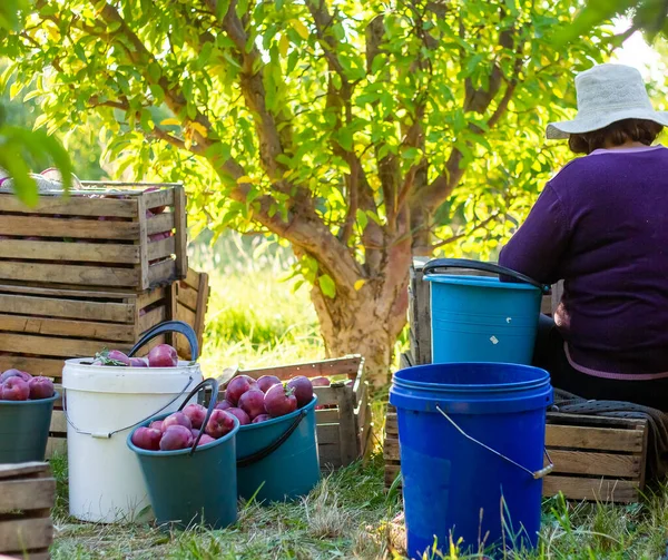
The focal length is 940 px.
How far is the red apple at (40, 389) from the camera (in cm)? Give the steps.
Opposite edges: (29, 387), (54, 387)
Actual size ~ 8.3 cm
Size in pixels = 54 - 29 = 25 px
Depth = focal length * actual size / size in pixels = 940 * 8.3 / 25 = 312.1 cm
